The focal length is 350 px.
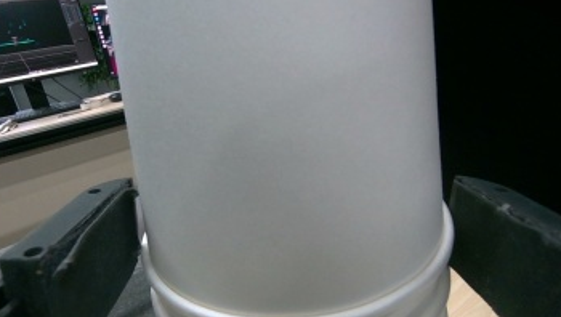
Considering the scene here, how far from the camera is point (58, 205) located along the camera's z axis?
49.50 inches

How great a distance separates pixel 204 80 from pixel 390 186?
34mm

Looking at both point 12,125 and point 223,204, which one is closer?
point 223,204

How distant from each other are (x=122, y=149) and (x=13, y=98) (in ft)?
8.718

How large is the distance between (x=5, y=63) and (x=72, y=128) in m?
0.846

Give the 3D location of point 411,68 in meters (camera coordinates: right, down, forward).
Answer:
(0.021, -0.015, 0.058)

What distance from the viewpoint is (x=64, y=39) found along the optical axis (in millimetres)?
1570

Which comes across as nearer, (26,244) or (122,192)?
(26,244)

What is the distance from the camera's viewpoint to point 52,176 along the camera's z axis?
122.4 centimetres

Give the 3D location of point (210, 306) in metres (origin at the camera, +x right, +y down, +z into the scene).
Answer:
(-0.012, 0.026, 0.061)

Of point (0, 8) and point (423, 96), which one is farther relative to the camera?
point (0, 8)

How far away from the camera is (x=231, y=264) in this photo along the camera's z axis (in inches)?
2.24

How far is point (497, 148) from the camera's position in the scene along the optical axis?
0.958m

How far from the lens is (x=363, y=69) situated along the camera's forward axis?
5.2 cm

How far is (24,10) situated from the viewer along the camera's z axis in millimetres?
1460

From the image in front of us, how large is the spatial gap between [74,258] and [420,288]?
0.219 ft

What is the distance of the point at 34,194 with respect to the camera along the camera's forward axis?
1199 mm

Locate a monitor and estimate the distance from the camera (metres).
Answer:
[13,36], 1.447 metres
